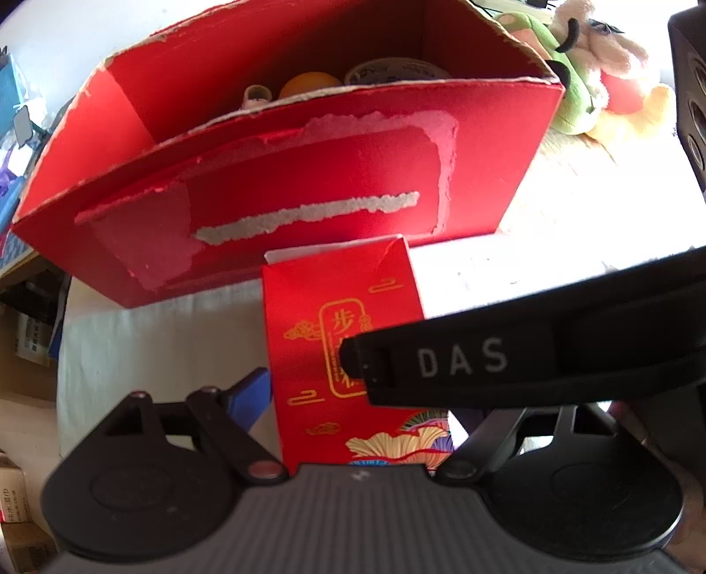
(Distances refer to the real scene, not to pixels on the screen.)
### Give me the direct distance from point (x=240, y=405) to point (x=244, y=88).
about 0.284 m

### Point (x=240, y=405) — depth?
about 0.108 m

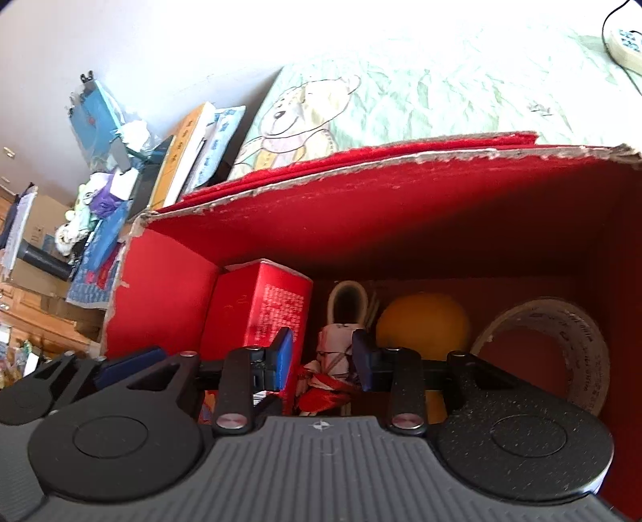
### Give me the direct distance from point (x=383, y=86) to point (x=200, y=59).
about 0.408 m

### Point (x=200, y=59) — depth?
about 0.477 m

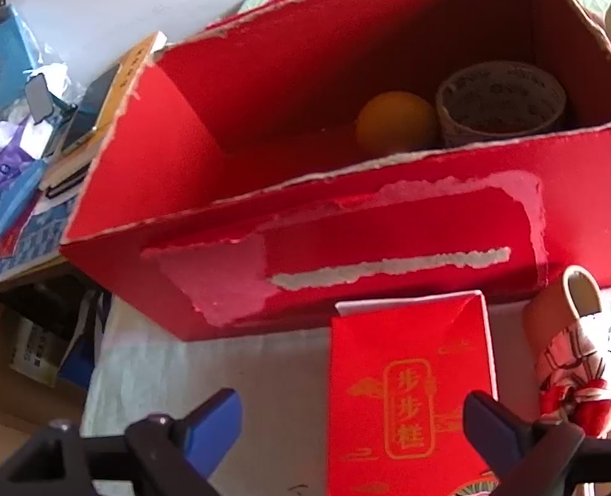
### Give me the direct distance from point (x=30, y=317) to point (x=290, y=219).
about 1.001 m

### Point (x=541, y=334) — depth?
about 0.200 m

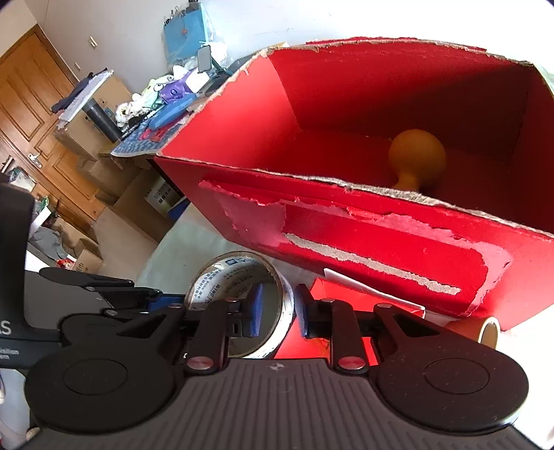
### Give me the direct distance from point (x=269, y=148) to point (x=372, y=258).
about 0.210 m

### Point (x=353, y=137) — depth?
about 0.306 m

